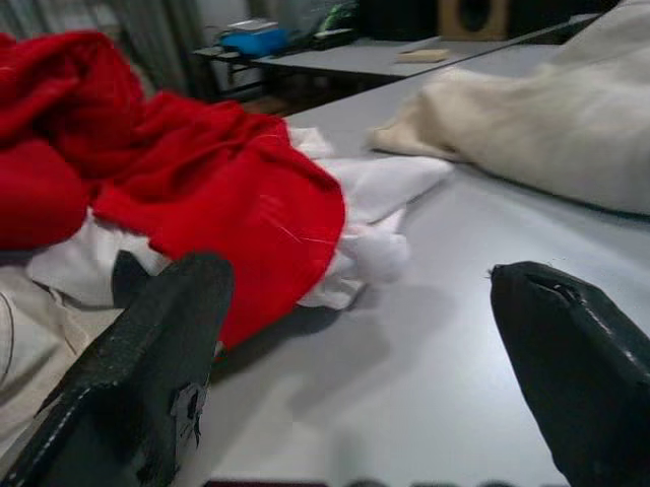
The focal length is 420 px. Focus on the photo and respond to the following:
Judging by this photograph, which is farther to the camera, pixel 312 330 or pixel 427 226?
pixel 427 226

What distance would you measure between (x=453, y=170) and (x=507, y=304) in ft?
1.25

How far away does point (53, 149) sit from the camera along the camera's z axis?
26.3 centimetres

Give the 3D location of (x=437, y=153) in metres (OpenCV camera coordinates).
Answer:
(0.128, -0.105, 0.478)

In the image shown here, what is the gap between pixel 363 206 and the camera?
0.35 meters

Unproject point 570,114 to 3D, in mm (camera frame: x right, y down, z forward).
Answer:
(208, -112, 351)

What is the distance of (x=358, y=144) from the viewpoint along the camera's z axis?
1.871 ft

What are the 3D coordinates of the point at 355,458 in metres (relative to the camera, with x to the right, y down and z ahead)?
(0.014, 0.100, 0.194)

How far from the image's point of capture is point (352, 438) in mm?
203

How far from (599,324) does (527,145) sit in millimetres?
353

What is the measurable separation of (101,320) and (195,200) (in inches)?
3.21

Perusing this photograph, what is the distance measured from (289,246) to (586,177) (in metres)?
0.26

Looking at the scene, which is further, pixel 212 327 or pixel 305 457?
pixel 305 457

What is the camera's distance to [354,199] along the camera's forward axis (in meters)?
0.35

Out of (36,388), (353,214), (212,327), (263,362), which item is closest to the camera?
(212,327)

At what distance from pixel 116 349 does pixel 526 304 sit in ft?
0.25

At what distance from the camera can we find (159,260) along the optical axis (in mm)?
214

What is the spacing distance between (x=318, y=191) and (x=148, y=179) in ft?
0.36

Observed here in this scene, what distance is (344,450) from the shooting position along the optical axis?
0.20m

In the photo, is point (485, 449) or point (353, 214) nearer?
point (485, 449)

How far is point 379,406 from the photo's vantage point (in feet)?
0.71

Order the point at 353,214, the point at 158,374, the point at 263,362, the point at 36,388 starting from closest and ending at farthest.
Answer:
the point at 158,374 → the point at 36,388 → the point at 263,362 → the point at 353,214

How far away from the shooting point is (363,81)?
100.4cm
